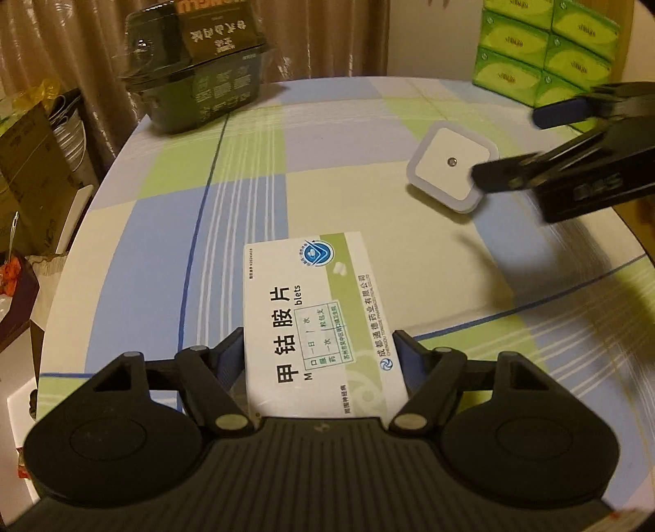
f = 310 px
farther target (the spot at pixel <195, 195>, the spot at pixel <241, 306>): The spot at pixel <195, 195>
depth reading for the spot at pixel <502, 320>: 17.0 cm
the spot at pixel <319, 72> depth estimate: 116.7 cm
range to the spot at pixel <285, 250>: 17.4 cm
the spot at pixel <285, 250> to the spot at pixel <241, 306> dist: 4.5 cm
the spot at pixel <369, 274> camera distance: 16.3 cm
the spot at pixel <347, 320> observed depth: 14.4 cm
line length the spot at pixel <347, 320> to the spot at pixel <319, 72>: 133.6 cm
